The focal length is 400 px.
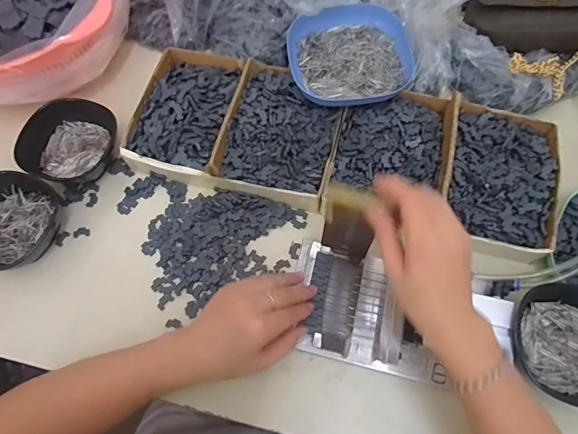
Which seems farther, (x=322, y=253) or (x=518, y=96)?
(x=518, y=96)

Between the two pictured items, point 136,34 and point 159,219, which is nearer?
point 159,219

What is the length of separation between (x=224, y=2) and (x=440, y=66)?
0.947 feet

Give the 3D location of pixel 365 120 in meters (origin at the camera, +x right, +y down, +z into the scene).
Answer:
(0.090, -0.114, 0.475)

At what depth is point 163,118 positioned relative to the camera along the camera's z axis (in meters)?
0.49

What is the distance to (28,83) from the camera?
1.489ft

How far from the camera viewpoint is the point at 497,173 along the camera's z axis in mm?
450

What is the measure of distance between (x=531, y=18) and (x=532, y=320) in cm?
36.3

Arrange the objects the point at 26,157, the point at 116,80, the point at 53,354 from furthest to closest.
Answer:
the point at 116,80
the point at 26,157
the point at 53,354

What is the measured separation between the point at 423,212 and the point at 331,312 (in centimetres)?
16.3

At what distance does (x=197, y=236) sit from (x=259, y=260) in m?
0.07

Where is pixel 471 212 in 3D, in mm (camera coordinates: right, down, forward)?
(197, -5, 438)

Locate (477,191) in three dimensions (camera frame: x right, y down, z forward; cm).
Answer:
(20.7, -2.8, 44.6)

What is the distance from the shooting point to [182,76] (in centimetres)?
52.1

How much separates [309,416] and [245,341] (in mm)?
116

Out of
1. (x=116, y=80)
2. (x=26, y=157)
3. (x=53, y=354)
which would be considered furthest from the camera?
(x=116, y=80)

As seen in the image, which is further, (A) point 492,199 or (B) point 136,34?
(B) point 136,34

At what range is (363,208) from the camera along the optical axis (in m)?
0.32

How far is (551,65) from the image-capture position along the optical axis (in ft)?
1.63

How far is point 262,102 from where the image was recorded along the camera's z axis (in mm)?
477

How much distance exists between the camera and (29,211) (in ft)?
1.48

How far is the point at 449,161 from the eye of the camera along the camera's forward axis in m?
0.42

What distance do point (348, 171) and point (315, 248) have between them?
9.2 centimetres
